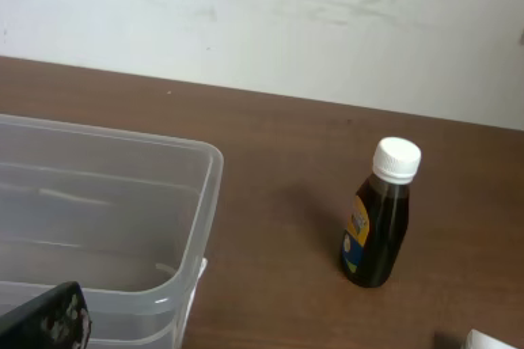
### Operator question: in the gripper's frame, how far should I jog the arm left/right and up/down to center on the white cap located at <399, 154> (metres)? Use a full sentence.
To line the gripper up with the white cap located at <399, 154> in its own frame, it should move 0.065 metres right and 0.056 metres down.

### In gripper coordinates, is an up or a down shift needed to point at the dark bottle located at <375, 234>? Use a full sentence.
In gripper coordinates, the vertical direction toward the dark bottle located at <375, 234> is down.

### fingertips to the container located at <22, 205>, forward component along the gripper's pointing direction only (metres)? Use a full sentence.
Along the tool axis, the container located at <22, 205> sits beyond the tool tip by 0.179 metres.

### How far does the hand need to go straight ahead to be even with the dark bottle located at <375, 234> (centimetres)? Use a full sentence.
Ignoring sideways offset, the dark bottle located at <375, 234> is ahead of the fingertips along the gripper's pointing direction by 18.7 centimetres.

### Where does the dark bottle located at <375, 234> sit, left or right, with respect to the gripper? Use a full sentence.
Relative to my fingers, the dark bottle located at <375, 234> is on my right.

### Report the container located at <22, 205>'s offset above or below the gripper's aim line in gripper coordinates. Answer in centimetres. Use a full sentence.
For the arm to point straight at the container located at <22, 205>, its up/down shift in the gripper's frame is 8.9 centimetres down.

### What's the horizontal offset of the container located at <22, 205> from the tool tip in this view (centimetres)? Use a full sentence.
The off-center distance of the container located at <22, 205> from the gripper centerline is 18.9 centimetres left.

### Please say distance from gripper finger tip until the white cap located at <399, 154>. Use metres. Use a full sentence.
The gap between the jaw tips and the white cap located at <399, 154> is about 0.212 metres.

